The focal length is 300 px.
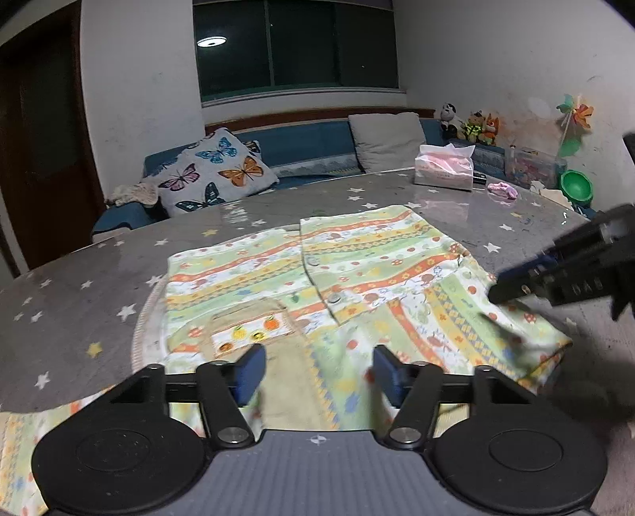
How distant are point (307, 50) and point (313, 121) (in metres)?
1.020

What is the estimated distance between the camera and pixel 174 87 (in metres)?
1.418

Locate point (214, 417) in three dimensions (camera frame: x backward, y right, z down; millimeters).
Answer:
(-67, -27, 36)

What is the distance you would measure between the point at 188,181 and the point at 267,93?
131.4cm

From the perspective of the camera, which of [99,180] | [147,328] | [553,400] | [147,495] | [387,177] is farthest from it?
[99,180]

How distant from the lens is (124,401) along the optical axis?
68mm

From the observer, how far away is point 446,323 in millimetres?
221

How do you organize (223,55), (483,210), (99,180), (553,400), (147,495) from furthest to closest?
(223,55) > (99,180) > (483,210) > (553,400) > (147,495)

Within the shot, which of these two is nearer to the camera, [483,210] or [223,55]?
[483,210]

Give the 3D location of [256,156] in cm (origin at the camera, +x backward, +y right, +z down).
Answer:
(-163.9, -38.0, -73.5)

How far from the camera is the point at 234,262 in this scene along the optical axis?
1.124 ft

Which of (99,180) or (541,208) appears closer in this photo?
(541,208)

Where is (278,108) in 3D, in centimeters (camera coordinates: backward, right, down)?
(-216.6, -35.5, -143.4)

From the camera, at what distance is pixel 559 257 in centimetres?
18.2

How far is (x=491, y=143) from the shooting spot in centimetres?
185.8

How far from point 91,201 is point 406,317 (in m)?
2.200

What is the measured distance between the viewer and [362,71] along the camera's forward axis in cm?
244.5

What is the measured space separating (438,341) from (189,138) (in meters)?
1.970

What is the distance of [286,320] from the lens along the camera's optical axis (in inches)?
9.84

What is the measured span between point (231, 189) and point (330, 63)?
1.950m

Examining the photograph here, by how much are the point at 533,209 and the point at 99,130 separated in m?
2.182

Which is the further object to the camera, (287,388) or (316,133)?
(316,133)

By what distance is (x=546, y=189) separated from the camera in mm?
1312
